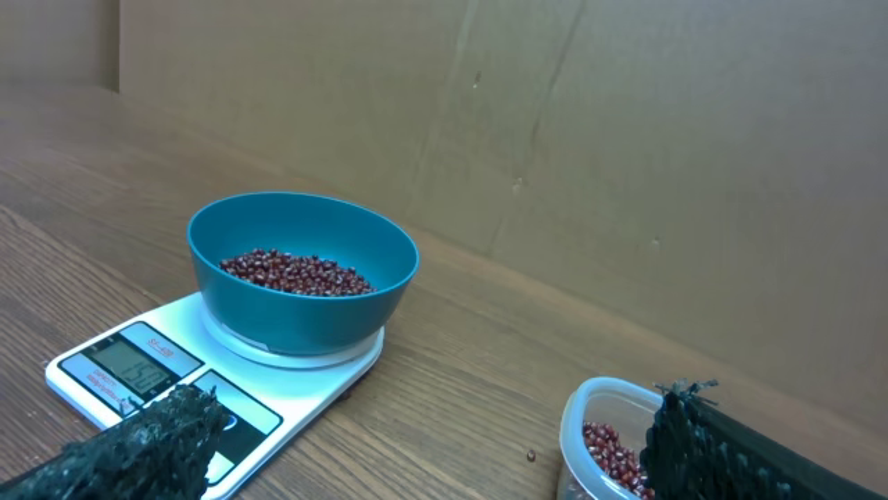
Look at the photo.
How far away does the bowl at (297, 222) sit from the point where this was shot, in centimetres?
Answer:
approx. 41 centimetres
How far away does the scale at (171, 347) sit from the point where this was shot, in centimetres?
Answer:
approx. 31 centimetres
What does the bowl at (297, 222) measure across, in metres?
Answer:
approx. 0.15 metres
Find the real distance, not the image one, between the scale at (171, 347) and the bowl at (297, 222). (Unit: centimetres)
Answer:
approx. 15 centimetres
